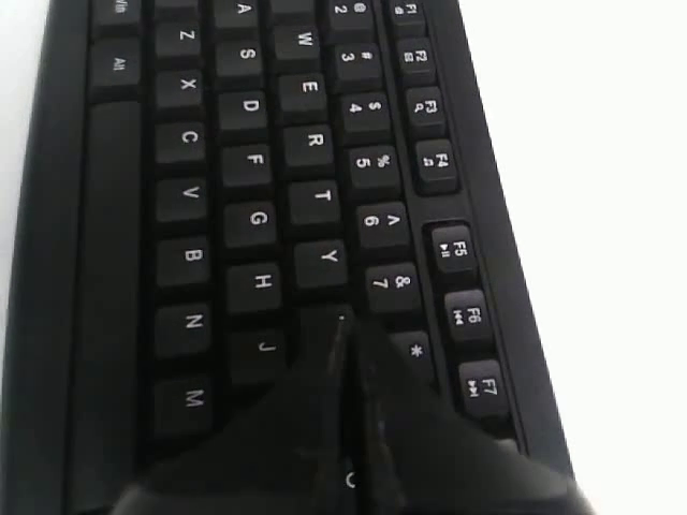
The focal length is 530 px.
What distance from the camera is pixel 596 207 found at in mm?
175

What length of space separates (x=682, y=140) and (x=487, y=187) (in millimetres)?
80

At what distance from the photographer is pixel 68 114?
0.541 feet

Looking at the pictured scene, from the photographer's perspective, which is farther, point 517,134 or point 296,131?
point 517,134

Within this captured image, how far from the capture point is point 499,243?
153 mm

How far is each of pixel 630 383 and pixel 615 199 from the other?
5.9cm

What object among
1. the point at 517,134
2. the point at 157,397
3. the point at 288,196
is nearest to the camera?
the point at 157,397

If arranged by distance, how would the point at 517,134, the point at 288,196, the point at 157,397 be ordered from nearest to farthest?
1. the point at 157,397
2. the point at 288,196
3. the point at 517,134

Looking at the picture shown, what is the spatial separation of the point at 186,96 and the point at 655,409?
0.167 m

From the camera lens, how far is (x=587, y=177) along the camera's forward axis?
0.585ft

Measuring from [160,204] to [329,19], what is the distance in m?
0.082

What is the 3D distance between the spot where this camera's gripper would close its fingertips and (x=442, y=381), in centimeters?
3.1

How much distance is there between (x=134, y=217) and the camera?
15.1cm

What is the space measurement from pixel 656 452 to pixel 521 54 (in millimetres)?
137

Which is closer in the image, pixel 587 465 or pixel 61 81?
pixel 587 465

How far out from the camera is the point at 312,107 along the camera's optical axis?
0.164 m

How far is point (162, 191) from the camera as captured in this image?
0.502 ft

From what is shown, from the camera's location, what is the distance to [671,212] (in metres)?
0.175

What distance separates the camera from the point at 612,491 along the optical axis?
14.6cm

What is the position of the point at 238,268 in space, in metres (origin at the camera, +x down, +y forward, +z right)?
(0.009, 0.146, -0.029)

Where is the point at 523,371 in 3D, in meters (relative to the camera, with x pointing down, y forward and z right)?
(0.036, 0.141, 0.048)

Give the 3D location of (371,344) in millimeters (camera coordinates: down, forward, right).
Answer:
(20, 100, 6)

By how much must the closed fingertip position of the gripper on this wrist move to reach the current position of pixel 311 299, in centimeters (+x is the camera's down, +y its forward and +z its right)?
(-1.7, 2.4, -1.0)

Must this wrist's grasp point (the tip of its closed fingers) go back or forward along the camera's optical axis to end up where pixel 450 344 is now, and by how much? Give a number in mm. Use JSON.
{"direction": "forward", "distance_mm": 20}

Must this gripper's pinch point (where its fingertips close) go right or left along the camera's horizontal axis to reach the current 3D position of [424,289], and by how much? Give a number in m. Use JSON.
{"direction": "right", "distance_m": 0.021}

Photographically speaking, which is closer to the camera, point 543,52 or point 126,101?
point 126,101

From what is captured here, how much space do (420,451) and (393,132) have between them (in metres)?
0.116
